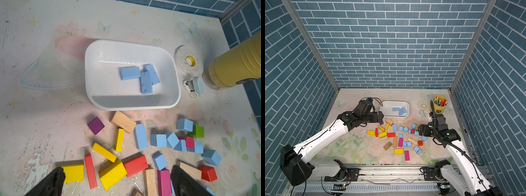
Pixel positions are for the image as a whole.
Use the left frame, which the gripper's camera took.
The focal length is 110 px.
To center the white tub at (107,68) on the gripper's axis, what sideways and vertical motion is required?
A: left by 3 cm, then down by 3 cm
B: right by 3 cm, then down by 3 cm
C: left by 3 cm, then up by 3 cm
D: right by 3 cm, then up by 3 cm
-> C
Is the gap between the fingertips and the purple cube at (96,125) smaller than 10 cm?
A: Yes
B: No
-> B
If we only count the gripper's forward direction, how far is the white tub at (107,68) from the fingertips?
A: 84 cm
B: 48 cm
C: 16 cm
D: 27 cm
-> D
